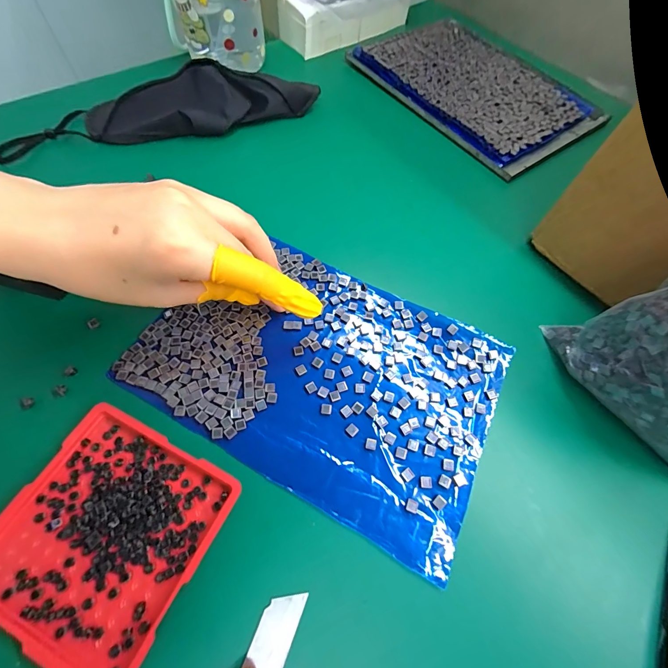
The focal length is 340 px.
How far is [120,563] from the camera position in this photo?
0.559ft

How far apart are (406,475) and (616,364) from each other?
0.445ft

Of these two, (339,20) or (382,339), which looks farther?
(339,20)

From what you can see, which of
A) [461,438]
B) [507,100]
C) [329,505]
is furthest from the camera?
[507,100]

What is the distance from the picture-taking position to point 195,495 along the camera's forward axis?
0.187m

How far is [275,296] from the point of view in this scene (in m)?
0.184

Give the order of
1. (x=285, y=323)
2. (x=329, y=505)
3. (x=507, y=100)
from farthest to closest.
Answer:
1. (x=507, y=100)
2. (x=285, y=323)
3. (x=329, y=505)

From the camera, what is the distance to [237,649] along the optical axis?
0.160 meters

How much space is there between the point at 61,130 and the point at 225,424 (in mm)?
321

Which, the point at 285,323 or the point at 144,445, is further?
the point at 285,323

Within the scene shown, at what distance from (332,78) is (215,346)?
0.384m

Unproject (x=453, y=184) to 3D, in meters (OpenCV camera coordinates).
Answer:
(0.143, -0.180, 0.409)

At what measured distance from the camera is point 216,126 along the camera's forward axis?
32.1 cm

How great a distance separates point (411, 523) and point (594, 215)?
23.3 centimetres

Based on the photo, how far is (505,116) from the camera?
0.353 m

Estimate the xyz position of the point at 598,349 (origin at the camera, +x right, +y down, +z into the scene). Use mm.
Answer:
(159, 9, 205)

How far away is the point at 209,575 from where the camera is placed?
17.4 centimetres

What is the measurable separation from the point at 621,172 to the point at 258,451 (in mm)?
278

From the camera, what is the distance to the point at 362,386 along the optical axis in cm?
22.1

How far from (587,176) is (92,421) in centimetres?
34.4

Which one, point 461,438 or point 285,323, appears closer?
point 461,438

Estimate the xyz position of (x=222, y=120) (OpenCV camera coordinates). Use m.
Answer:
(-0.106, -0.201, 0.320)

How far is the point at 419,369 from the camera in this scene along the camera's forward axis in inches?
9.02
